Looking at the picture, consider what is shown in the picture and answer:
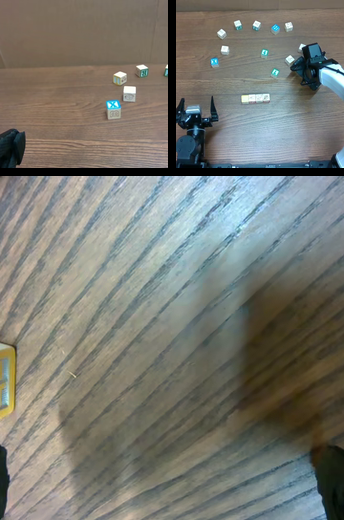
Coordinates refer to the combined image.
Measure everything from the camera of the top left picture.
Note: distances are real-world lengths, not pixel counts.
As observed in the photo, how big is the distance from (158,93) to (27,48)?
557mm

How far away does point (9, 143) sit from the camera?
8.9cm

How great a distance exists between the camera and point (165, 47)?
55.8 centimetres

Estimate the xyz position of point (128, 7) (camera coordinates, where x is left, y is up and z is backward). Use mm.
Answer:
(-154, 266, -517)

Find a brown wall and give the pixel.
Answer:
(83,32)

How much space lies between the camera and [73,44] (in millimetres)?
624

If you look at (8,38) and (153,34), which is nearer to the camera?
(153,34)

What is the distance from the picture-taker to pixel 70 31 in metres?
0.60

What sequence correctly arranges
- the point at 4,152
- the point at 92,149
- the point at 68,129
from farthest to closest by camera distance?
the point at 68,129, the point at 92,149, the point at 4,152

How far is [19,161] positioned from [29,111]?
32.0 centimetres

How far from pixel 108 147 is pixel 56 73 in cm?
38.6

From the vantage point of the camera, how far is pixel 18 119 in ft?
1.25

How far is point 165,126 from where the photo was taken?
0.31m

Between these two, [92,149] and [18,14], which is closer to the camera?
[92,149]

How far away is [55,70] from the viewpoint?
2.054ft

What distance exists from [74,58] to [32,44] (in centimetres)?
18.9

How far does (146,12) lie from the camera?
51.3cm

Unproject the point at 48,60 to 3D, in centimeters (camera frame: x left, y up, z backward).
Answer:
(15.7, 10.7, -68.5)
